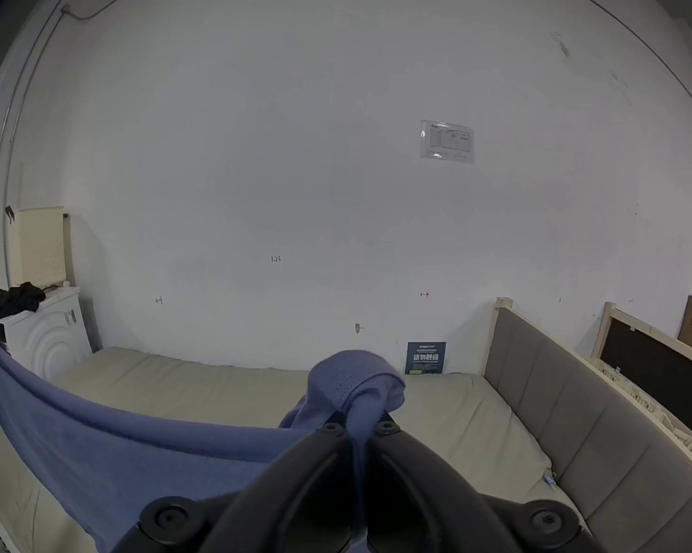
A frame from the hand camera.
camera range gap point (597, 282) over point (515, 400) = 27.8 cm.
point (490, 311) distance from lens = 105.4 cm.
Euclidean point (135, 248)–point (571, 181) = 214.2 cm.
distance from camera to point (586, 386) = 42.6 cm.
